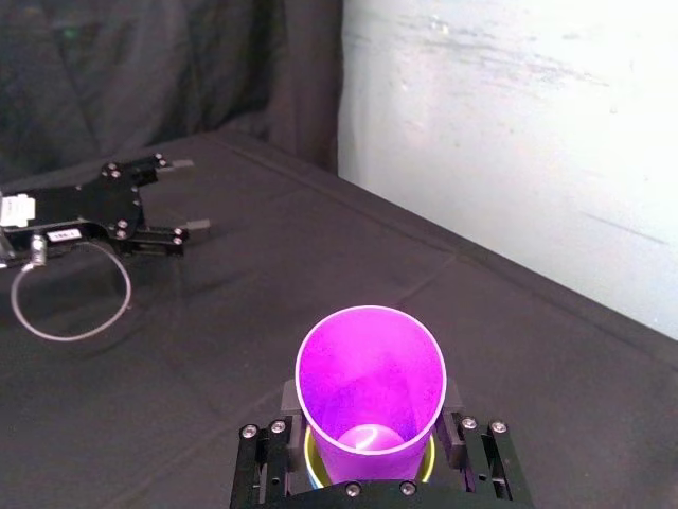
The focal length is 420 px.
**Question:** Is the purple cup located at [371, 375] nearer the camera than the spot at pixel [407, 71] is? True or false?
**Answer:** true

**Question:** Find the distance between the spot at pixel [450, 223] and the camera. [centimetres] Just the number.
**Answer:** 88.0

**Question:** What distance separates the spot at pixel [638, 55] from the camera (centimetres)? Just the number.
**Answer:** 52.6

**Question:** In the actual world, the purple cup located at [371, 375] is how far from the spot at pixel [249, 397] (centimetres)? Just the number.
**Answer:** 17.6

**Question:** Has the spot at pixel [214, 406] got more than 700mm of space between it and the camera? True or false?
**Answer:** false

